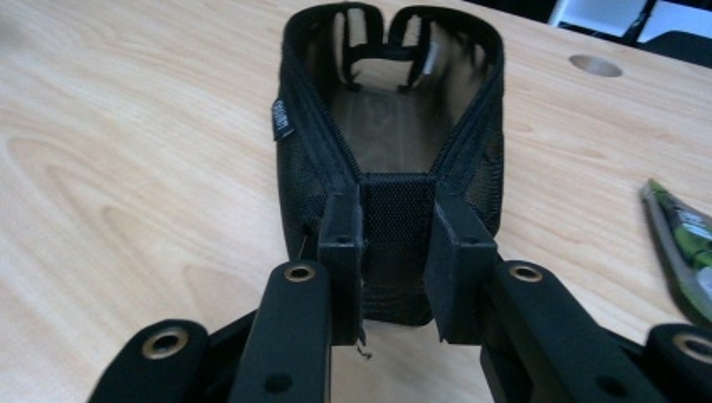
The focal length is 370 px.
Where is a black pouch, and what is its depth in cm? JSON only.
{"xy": [387, 109], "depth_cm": 25.6}
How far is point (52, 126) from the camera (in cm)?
22.1
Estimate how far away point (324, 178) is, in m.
0.101
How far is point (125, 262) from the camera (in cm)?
16.0
